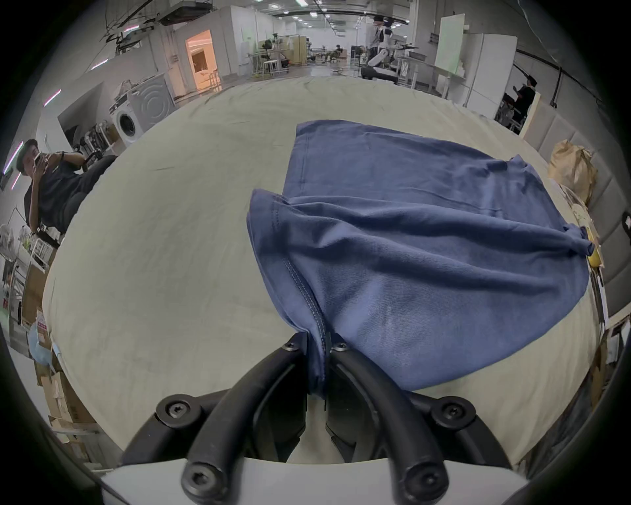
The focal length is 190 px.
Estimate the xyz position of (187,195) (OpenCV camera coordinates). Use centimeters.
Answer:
(-15.2, -6.8, 18.2)

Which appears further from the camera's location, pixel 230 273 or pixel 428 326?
pixel 230 273

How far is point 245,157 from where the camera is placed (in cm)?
21.2

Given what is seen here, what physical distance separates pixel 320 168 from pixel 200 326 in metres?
0.183

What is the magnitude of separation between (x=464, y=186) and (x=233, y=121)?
41.5cm

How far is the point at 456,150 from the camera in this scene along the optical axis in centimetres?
21.4

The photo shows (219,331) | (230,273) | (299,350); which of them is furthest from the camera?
(230,273)

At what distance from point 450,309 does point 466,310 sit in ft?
0.056

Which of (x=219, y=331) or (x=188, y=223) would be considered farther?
(x=188, y=223)

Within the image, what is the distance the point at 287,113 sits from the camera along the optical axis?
0.964 ft

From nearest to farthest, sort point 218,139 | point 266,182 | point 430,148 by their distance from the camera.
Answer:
point 266,182
point 430,148
point 218,139

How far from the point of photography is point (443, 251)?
0.131 meters

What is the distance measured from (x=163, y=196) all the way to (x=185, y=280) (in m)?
0.148

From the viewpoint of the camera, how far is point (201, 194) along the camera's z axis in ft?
0.593

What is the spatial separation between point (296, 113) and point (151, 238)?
1.042 feet

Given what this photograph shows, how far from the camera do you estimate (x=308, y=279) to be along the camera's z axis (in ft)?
0.408

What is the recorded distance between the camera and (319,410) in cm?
8.7

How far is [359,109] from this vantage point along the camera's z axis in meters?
0.304

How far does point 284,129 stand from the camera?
0.250 metres

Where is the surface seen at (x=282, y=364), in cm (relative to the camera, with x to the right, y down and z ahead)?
(-1.5, 4.9, 7.3)

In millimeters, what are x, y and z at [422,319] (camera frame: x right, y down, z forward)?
(71, 44, 107)

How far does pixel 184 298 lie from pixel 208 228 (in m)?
0.067

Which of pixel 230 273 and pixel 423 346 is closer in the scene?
pixel 423 346
